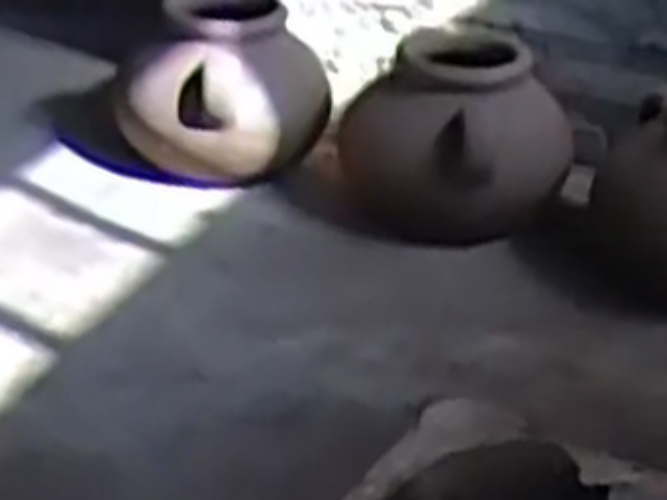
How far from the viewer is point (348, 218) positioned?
5.539 feet

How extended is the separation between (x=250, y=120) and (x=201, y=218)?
0.125 m

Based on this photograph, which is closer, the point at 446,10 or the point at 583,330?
the point at 583,330

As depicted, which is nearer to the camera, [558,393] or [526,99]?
[558,393]

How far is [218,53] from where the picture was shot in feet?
5.217

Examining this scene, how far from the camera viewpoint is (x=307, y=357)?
1.420 m

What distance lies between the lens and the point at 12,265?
1.537 metres

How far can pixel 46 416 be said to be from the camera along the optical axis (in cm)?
121.9

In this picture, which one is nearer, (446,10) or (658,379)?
(658,379)

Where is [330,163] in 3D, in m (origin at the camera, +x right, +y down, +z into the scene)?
(-0.004, -0.102, 1.708)

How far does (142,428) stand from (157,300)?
0.197 meters

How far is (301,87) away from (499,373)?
0.426m

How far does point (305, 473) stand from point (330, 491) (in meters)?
0.030

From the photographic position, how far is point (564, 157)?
168.5 centimetres

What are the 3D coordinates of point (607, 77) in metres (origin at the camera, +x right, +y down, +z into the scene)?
(0.318, -0.200, 1.687)

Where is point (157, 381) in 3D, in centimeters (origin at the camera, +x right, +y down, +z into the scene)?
(-16.0, 12.0, 131.5)

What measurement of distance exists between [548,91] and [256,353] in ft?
1.573

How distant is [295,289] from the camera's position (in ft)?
4.903

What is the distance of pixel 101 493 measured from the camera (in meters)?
1.182

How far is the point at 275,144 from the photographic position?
5.455ft

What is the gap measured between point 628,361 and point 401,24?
20.04 inches
